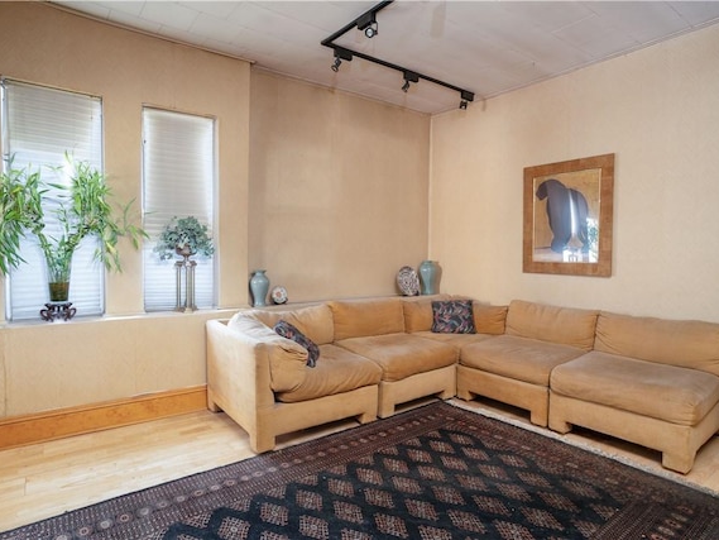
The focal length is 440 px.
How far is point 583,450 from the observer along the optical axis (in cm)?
300

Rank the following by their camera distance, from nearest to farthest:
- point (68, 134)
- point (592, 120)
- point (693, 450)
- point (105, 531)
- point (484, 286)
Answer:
point (105, 531) < point (693, 450) < point (68, 134) < point (592, 120) < point (484, 286)

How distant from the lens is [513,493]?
8.10 feet

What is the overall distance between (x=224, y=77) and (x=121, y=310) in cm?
213

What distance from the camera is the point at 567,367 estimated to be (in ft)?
10.9

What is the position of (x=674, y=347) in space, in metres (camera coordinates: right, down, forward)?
(2.34, 0.57, 3.27)

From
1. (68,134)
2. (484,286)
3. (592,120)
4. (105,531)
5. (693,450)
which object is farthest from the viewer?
(484,286)

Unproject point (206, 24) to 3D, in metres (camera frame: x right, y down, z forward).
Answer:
(-1.14, -1.83, 3.27)

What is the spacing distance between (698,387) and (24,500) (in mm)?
4032

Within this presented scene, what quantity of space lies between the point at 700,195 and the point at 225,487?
3955mm

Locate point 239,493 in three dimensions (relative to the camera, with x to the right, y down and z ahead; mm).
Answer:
(-666, 1241, 2435)

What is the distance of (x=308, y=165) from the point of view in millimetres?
4554

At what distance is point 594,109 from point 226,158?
10.9 feet

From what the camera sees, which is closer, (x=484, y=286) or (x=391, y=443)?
(x=391, y=443)

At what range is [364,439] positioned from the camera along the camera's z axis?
3.14 m

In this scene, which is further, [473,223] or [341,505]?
[473,223]

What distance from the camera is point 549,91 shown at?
14.2 feet

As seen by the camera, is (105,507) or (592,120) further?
(592,120)

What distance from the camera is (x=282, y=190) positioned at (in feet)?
14.4

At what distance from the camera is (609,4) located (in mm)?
3010

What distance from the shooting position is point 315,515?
2244 mm

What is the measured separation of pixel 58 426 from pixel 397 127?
439 cm

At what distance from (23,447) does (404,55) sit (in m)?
4.15
